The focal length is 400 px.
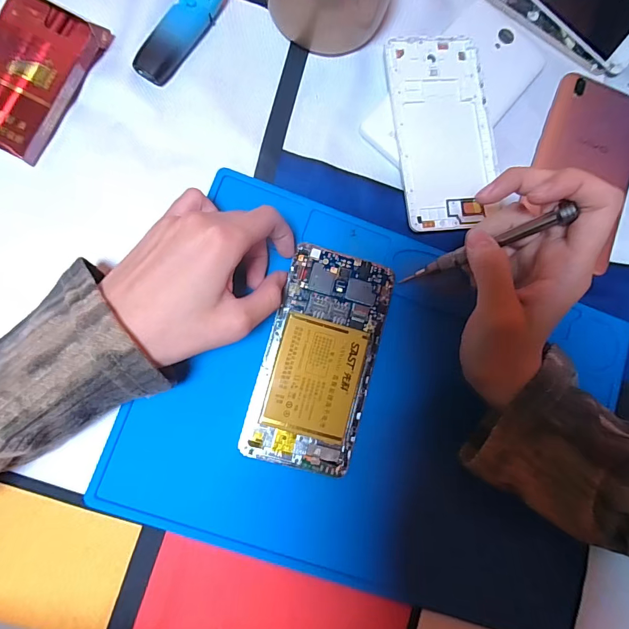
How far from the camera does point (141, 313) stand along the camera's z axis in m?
0.197

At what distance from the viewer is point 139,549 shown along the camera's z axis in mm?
242

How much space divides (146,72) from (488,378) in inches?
11.54

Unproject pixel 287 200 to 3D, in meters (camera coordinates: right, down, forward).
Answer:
(-0.019, -0.079, 0.277)

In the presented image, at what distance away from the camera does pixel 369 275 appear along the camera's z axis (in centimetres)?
27.0

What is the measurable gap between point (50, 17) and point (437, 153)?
0.267 meters

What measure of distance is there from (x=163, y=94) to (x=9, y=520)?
0.935ft

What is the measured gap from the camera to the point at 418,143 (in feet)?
0.931

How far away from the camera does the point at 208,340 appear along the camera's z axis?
21.1cm

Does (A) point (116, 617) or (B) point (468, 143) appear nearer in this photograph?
(A) point (116, 617)

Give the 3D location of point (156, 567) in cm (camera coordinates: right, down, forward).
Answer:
(-9.6, 15.3, 24.2)

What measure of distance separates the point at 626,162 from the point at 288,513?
35.8 cm

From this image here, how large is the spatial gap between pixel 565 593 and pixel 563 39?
0.412 meters

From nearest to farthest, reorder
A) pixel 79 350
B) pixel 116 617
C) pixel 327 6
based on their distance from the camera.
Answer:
pixel 79 350 < pixel 116 617 < pixel 327 6

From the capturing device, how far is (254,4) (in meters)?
0.295

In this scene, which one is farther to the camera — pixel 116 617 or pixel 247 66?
pixel 247 66

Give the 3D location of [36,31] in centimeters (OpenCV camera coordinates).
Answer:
(-17.5, -17.8, 25.2)

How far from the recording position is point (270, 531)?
0.247 meters

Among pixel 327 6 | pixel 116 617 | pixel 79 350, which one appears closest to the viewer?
pixel 79 350

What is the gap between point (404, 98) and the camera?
28.6 cm

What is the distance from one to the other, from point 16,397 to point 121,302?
0.061 meters

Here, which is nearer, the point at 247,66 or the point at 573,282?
the point at 573,282

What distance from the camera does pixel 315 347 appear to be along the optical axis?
0.846 ft
